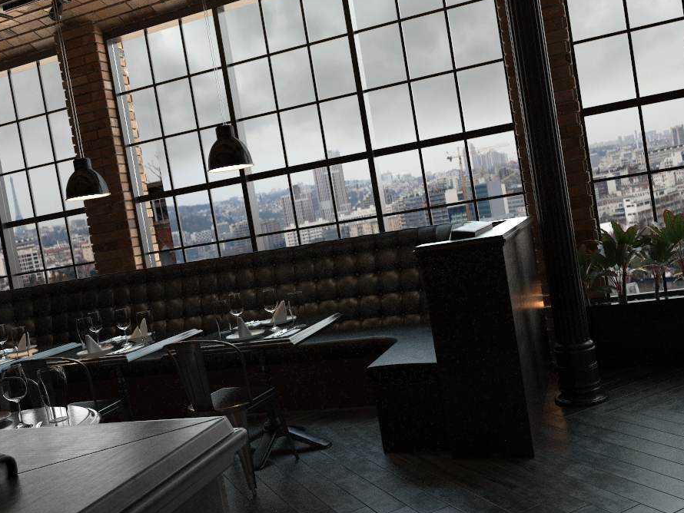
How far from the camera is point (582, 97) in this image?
17.2 feet

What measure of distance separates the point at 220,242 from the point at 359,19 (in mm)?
2377

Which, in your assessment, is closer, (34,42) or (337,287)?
(337,287)

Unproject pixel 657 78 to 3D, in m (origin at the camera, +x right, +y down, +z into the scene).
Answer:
(2.35, -1.33, 5.06)

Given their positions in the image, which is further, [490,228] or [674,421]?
[490,228]

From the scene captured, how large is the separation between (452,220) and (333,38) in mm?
1877

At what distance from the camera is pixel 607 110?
5184 mm

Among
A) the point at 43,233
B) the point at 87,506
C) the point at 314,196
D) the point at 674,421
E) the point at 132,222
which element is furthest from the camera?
the point at 43,233

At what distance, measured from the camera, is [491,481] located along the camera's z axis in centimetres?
329

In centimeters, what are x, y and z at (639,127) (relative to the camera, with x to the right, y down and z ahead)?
(225, -97, 514)

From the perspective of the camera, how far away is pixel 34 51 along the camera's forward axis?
685 cm

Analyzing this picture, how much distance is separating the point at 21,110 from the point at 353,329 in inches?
172

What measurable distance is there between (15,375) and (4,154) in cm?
536

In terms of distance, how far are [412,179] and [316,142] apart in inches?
36.7

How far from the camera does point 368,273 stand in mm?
5346

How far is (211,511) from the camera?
768mm

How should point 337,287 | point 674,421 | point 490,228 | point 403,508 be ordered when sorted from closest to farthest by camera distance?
point 403,508, point 674,421, point 490,228, point 337,287

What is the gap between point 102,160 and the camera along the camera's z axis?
6.56 metres

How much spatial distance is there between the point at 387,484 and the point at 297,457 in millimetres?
775

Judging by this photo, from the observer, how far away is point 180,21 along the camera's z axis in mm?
6339

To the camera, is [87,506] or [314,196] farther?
[314,196]

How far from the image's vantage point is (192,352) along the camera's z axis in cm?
362

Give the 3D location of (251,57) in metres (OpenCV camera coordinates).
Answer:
(-0.82, -1.80, 6.15)
